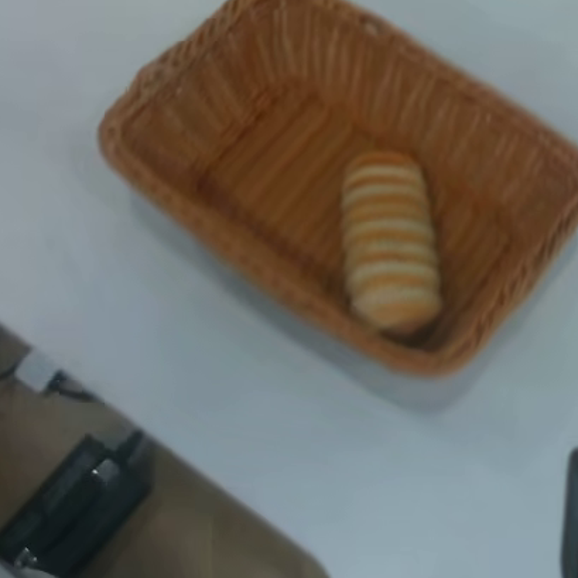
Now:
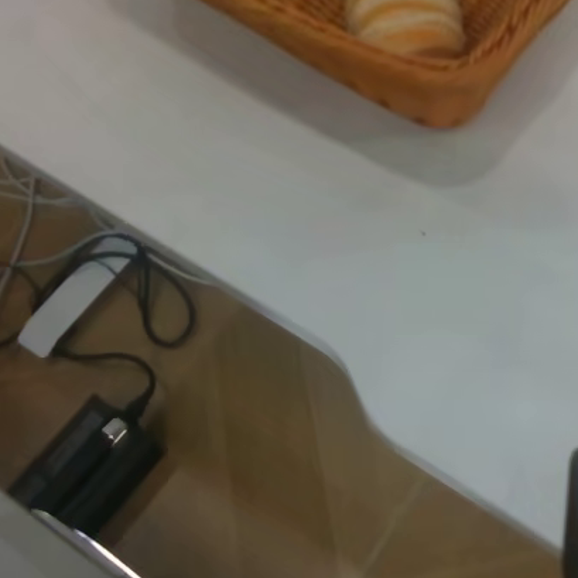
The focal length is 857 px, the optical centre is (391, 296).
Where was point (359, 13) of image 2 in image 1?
[355, 279]
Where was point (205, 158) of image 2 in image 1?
[220, 378]
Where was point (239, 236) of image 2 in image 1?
[247, 454]
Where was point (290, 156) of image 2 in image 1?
[292, 379]
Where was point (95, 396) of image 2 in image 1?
[88, 436]
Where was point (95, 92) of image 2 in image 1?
[127, 309]
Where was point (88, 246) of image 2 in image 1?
hidden
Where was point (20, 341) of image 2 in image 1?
[17, 375]
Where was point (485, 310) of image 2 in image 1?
[448, 534]
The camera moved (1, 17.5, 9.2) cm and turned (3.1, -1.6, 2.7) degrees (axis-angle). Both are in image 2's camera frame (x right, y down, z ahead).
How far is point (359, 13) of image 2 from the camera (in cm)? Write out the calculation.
In image 1: (355, 279)
Lens distortion: small
Corrected for the turn = (355, 279) rotated by (-3.1, 1.6, -2.7) degrees = (379, 327)
Shift in y = 327 − 13 = 314 px
Pixels from centre = 327 − 296 = 31 px
Depth = (focal length × move down − pixels from centre × move ahead) ÷ shift = (857 × 17.5 − 31 × 9.2) ÷ 314 = (14997.5 − 285.2) ÷ 314 = 14712.3 ÷ 314 = 46.9 cm
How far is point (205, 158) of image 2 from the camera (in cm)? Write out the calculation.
In image 1: (220, 378)
Lens distortion: small
Corrected for the turn = (220, 378) rotated by (-3.1, 1.6, -2.7) degrees = (249, 432)
Shift in y = 432 − 158 = 274 px
Pixels from centre = 432 − 296 = 136 px
Depth = (focal length × move down − pixels from centre × move ahead) ÷ shift = (857 × 17.5 − 136 × 9.2) ÷ 274 = (14997.5 − 1251.2) ÷ 274 = 13746.3 ÷ 274 = 50.2 cm
